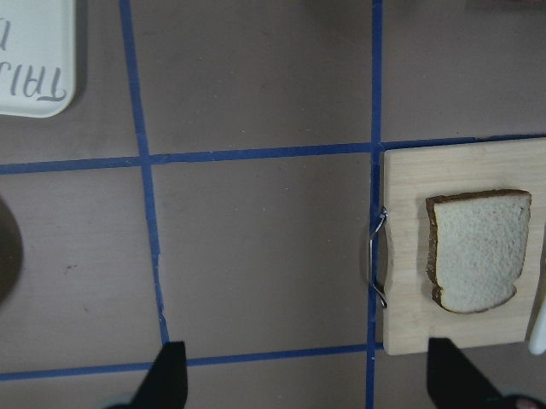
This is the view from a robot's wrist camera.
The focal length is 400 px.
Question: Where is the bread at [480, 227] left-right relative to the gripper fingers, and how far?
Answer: 201mm to the right or so.

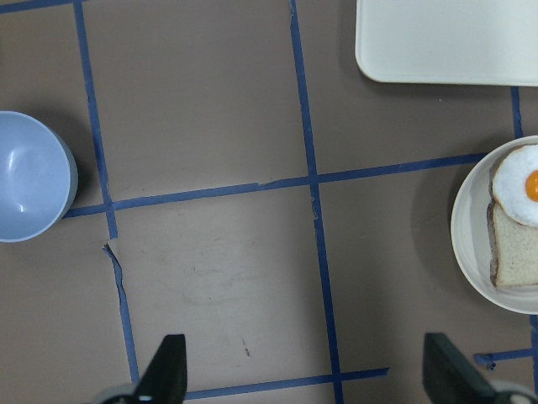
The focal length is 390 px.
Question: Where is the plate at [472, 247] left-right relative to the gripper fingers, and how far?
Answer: 216mm to the right or so.

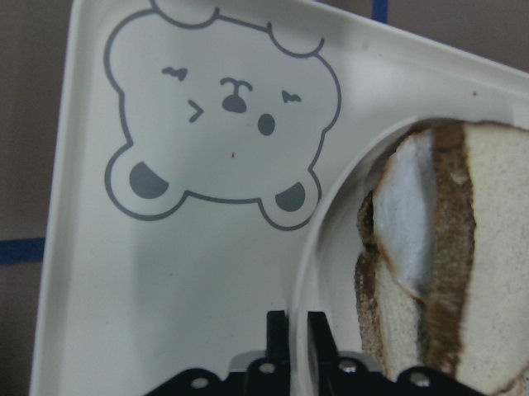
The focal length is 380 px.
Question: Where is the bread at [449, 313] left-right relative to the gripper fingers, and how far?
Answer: 71mm to the right or so.

